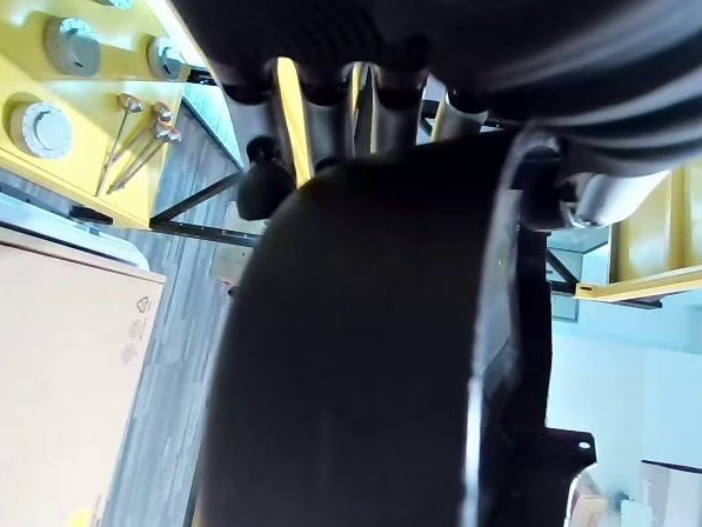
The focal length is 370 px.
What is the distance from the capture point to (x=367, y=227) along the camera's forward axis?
69 millimetres

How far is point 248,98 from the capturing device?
0.092 m

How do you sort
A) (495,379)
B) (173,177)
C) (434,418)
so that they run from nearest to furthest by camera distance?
(434,418)
(495,379)
(173,177)

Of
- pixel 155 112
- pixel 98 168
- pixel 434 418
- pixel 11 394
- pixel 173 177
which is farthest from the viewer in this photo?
pixel 173 177

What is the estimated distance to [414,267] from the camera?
6.4cm

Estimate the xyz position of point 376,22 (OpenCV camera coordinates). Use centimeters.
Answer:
(0.4, -4.0, 6.3)

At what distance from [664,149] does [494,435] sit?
10.2cm

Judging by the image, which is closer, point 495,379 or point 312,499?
point 312,499

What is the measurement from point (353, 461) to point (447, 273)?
36 mm

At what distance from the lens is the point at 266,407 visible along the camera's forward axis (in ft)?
0.218

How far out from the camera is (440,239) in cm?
6.3

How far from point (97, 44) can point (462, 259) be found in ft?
2.617

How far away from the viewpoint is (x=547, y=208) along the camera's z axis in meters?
0.101

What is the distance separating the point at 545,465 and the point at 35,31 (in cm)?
78.1

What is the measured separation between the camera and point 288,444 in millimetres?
65

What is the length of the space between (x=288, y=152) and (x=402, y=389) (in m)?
0.079

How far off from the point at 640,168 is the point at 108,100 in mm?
855

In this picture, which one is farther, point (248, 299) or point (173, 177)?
point (173, 177)

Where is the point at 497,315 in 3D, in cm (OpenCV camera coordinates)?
(5.0, 1.8, 12.3)

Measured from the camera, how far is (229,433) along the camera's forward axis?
0.068m

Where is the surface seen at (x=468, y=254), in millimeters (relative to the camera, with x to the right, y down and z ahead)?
(20, -2, 61)

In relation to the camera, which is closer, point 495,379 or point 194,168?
point 495,379

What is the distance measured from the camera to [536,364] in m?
0.140
